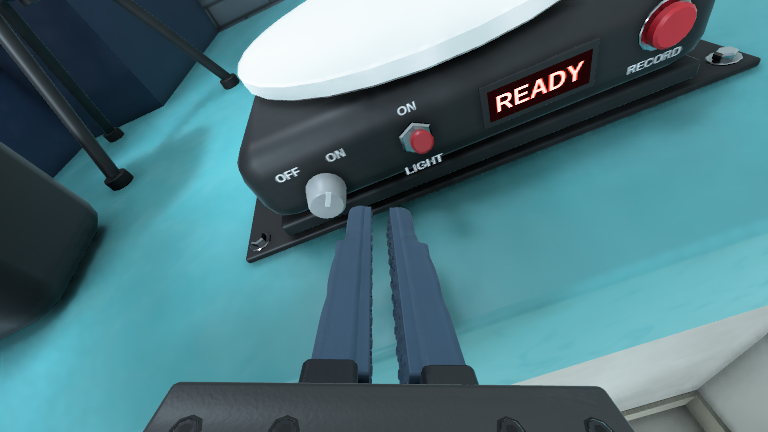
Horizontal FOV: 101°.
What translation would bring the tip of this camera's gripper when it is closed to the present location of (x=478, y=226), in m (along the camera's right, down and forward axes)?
(0.060, 0.004, 0.028)

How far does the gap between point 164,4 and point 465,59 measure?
1.004 meters

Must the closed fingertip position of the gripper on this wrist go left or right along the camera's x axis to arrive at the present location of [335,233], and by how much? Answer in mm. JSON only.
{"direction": "left", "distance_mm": 33}

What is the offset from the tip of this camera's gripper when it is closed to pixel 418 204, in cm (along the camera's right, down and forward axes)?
(2.7, -1.1, 5.8)

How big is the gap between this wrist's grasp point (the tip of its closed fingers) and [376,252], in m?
0.047

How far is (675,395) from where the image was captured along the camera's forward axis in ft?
2.182

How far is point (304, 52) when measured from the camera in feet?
0.744

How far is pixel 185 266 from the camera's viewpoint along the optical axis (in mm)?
271

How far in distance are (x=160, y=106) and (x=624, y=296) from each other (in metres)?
0.825

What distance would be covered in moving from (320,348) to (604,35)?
0.210m

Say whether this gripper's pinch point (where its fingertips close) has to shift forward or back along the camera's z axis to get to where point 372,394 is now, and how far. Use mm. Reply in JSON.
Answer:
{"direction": "back", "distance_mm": 111}

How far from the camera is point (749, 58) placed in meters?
0.203

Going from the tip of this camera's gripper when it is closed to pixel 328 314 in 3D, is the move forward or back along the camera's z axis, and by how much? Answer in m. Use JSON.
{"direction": "back", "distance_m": 0.079}

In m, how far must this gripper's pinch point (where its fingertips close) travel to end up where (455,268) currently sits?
0.053

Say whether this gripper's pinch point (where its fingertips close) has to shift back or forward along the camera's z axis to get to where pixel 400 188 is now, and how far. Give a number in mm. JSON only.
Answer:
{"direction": "forward", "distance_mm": 55}

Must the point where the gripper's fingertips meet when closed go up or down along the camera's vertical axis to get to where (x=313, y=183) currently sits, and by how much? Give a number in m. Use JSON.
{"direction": "up", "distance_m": 0.023}

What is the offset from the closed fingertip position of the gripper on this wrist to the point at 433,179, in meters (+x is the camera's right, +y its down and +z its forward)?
(0.037, -0.028, 0.056)

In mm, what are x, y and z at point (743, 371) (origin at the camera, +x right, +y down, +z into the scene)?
(593, 256, 526)

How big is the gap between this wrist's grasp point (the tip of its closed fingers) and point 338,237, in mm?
71

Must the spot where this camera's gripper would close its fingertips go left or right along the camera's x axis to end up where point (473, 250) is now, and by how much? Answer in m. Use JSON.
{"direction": "right", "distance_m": 0.055}
